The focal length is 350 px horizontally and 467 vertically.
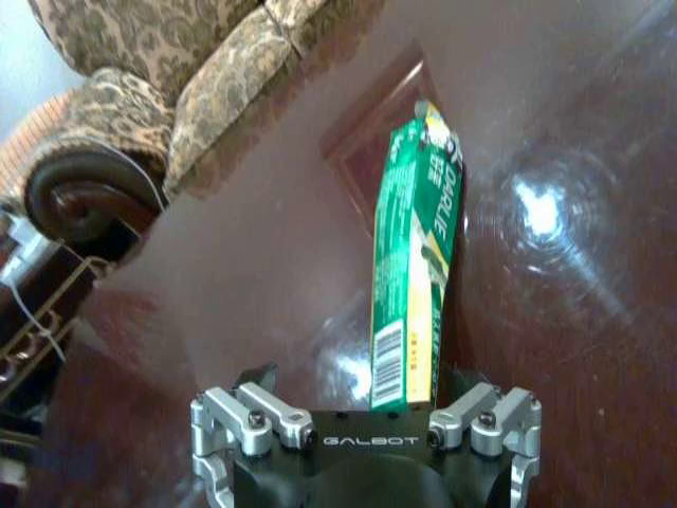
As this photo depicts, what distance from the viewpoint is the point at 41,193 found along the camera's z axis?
3.247 ft

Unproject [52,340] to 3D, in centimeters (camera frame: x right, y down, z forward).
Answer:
(-108.1, 22.2, 127.6)

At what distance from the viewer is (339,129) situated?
44.2cm

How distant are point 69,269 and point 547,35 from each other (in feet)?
4.767

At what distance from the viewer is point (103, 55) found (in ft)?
4.436

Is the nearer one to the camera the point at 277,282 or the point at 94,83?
the point at 277,282

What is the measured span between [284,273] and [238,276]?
3.05 inches

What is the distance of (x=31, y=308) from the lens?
3.960ft

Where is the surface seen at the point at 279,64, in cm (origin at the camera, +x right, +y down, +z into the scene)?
(-17.9, -43.1, 99.7)

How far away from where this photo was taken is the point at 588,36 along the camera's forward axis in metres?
0.282

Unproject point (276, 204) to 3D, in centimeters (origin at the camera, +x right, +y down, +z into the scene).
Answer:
(-8.3, -5.4, 44.1)

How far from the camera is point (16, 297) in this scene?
3.868ft

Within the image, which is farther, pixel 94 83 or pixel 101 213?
pixel 94 83

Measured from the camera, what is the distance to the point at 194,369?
37.3 cm

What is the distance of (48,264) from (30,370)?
1.255ft

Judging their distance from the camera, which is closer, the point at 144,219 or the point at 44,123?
the point at 144,219

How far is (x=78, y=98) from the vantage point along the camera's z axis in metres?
1.209

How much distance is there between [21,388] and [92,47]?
1028 mm

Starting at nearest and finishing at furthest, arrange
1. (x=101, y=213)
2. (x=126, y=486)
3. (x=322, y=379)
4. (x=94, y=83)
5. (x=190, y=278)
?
(x=322, y=379) → (x=126, y=486) → (x=190, y=278) → (x=101, y=213) → (x=94, y=83)

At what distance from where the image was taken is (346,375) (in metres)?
0.260

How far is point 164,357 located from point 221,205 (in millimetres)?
192

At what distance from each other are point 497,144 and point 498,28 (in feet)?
0.458

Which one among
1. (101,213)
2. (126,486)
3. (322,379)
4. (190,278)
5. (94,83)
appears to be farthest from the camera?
(94,83)
